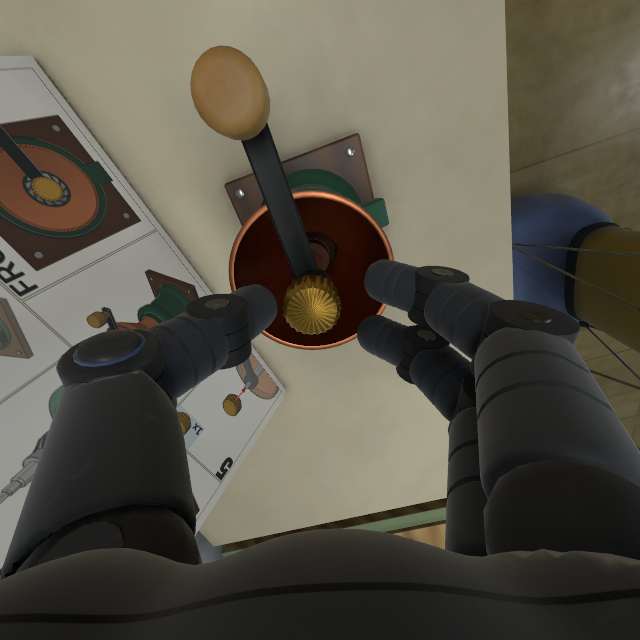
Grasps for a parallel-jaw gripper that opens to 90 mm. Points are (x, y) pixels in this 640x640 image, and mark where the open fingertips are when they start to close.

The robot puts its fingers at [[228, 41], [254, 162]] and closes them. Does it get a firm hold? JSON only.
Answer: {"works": true}

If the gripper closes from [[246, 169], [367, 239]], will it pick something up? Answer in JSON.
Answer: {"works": false, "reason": "finger_hits_object"}

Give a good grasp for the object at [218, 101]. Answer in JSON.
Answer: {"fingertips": [[219, 158], [275, 47]]}

